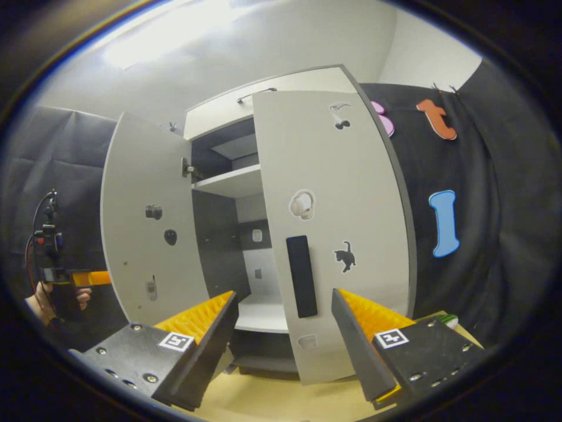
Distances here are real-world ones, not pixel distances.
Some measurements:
**What's the as-the-crow-flies distance from the spot at [216, 273] to the spot at [156, 330]? Use a full sentence.**
From the spot at [216, 273] to the spot at [156, 330] it is 47.8 centimeters.

**Straight-line distance, the spot at [235, 244] to the spot at [288, 89]? Use a full sentence.**
Going straight from the spot at [235, 244] to the spot at [288, 89] covers 59.9 centimeters.

**I'd like the distance from the camera to the spot at [156, 330]. Use a full sentence.**
The distance between the lens and the spot at [156, 330] is 6.7 centimeters.

